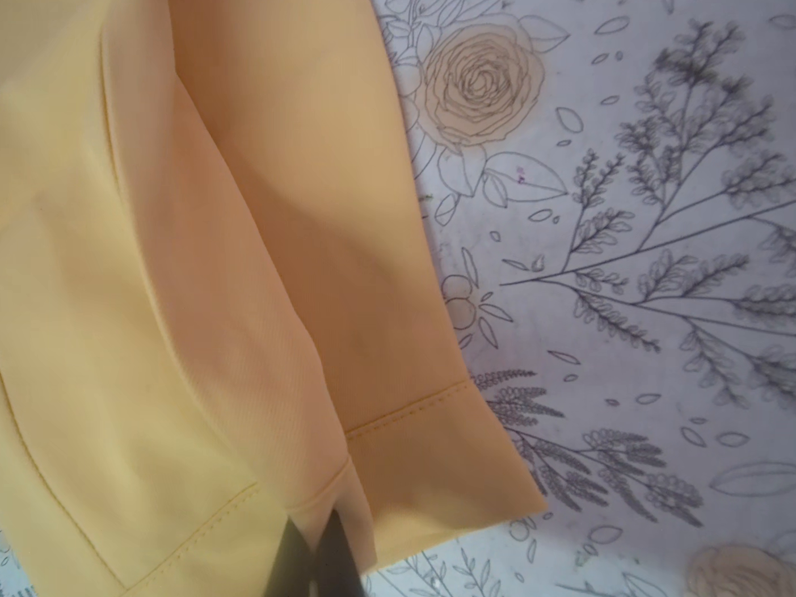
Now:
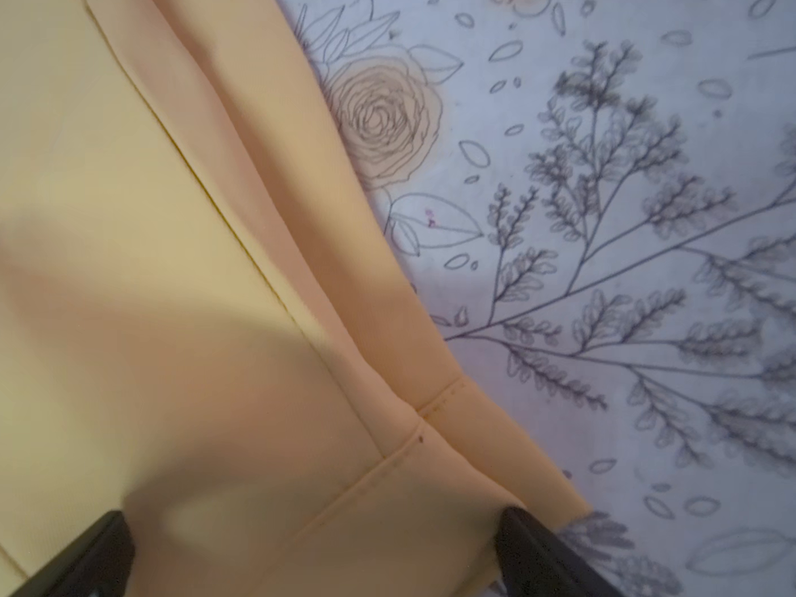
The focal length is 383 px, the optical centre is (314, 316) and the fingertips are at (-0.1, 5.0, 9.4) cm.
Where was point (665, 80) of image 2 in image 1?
[765, 62]
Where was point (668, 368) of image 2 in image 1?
[721, 322]
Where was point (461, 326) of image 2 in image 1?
[537, 271]
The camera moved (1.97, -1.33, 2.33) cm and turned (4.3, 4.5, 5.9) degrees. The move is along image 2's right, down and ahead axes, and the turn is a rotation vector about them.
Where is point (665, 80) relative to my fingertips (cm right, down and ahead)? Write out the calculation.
Same point in image 1: (765, 62)
Lens distortion: small
Without the rotation = (765, 62) rotated by (-4.3, -4.5, -5.9) degrees = (658, 82)
Parallax in x = 658 - 665 = -7 px, too small to triangulate
Estimated depth ~ 9.8 cm
Right of the camera ~ 9.0 cm
Down from the camera ~ -5.6 cm
Offset = (right, down, depth) - fingertips = (9.0, -5.6, 9.8) - (-0.1, 5.0, 9.4) = (9.1, -10.6, 0.4) cm
If I closed now, would that point be between the fingertips? no
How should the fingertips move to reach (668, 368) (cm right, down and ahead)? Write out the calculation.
Same point in image 1: (721, 322)
Lens distortion: small
Without the rotation = (721, 322) rotated by (-4.3, -4.5, -5.9) degrees = (662, 312)
Parallax in y = 312 - 368 = -56 px
Pixels from centre = 312 - 316 = -4 px
Depth = (focal length * move down - pixels from centre * move ahead) / parallax = (383 * (-1.33) - (-4) * 2.33) / (-56) = (-509.39 - (-9.32)) / (-56) = -500.07 / (-56) = 8.9 cm
Right of the camera = (x - centre x) * depth / focal length = (668 - 314) * 8.9 / 383 = 8.2 cm
Down from the camera = (y - centre y) * depth / focal length = (368 - 316) * 8.9 / 383 = 1.2 cm
Offset = (right, down, depth) - fingertips = (8.2, 1.2, 8.9) - (-0.1, 5.0, 9.4) = (8.3, -3.8, -0.5) cm
If I closed now, would that point be between the fingertips? no
